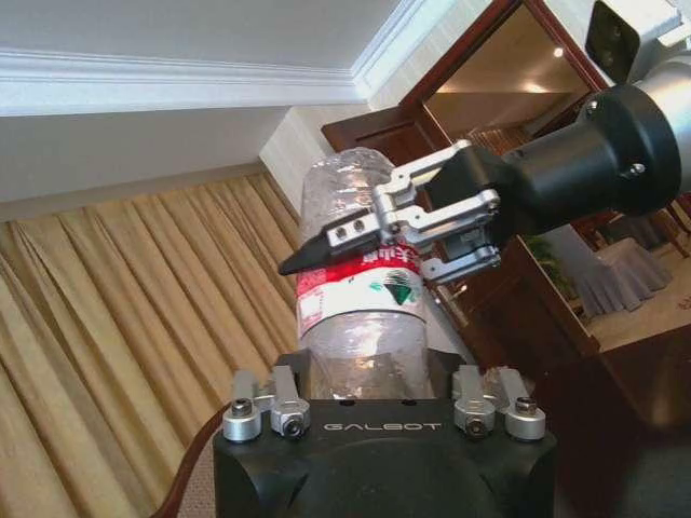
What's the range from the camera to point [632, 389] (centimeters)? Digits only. 58.9
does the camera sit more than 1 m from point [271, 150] yes
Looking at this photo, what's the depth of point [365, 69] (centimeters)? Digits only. 281.8
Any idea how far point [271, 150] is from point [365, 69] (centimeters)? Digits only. 88.7
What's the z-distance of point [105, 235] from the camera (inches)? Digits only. 88.1
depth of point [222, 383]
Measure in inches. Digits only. 87.4
